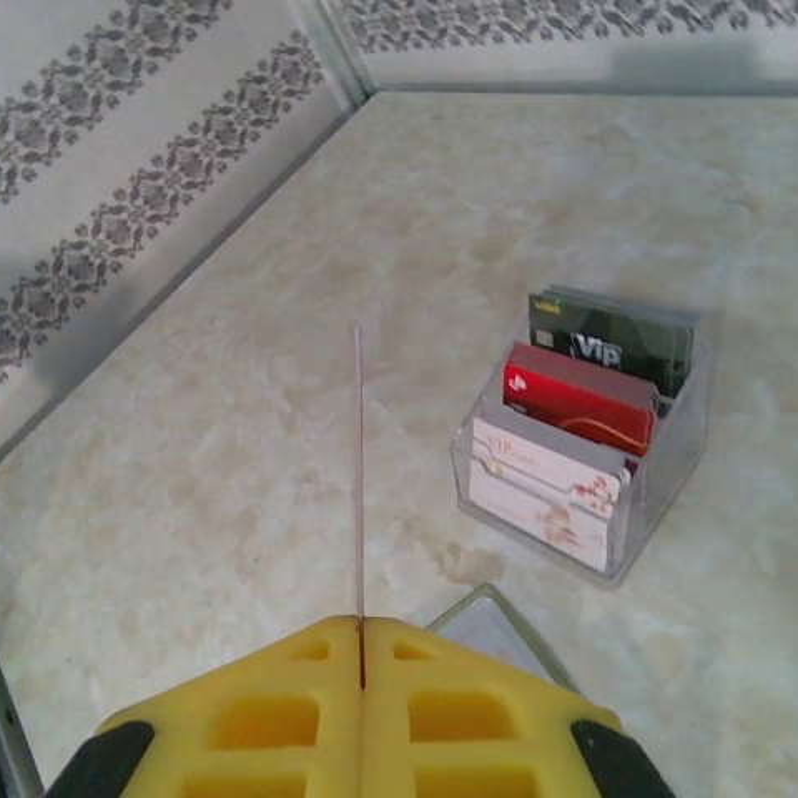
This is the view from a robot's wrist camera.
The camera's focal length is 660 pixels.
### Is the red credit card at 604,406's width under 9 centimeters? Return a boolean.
true

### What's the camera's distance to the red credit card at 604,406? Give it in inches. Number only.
12.7

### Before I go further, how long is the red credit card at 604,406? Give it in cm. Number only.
8.5

